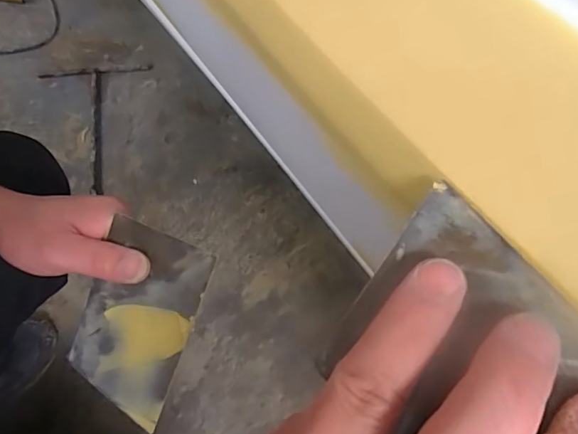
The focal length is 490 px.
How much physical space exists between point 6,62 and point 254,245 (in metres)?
0.59

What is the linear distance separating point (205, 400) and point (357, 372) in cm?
58.0

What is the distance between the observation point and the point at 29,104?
2.843 ft

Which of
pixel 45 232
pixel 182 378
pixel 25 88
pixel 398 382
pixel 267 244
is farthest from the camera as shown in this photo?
pixel 25 88

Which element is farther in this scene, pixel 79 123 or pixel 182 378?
pixel 79 123

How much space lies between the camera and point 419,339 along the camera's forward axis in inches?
5.92

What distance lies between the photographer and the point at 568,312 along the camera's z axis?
0.15m

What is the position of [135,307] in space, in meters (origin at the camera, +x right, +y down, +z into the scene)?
(-0.101, 0.060, 0.316)

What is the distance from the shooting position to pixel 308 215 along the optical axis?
81.0cm

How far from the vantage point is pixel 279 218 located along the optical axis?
0.81m

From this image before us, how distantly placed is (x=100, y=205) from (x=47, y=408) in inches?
18.37

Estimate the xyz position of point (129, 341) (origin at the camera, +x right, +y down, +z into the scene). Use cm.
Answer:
(-10.6, 8.2, 31.9)

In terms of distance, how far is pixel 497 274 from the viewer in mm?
160

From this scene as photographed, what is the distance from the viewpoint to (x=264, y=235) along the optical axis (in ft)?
2.60

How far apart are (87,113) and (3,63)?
0.21m

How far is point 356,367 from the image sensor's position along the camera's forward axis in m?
0.15

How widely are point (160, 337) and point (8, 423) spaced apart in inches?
18.09

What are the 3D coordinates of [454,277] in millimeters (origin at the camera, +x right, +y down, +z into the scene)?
(50, 18, 156)

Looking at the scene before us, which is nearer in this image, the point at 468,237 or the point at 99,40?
the point at 468,237

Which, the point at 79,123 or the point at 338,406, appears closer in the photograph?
the point at 338,406

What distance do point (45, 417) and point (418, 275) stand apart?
0.65m

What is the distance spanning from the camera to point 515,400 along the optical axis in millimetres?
131

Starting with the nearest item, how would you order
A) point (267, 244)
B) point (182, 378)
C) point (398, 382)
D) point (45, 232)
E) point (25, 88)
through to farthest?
point (398, 382) → point (45, 232) → point (182, 378) → point (267, 244) → point (25, 88)
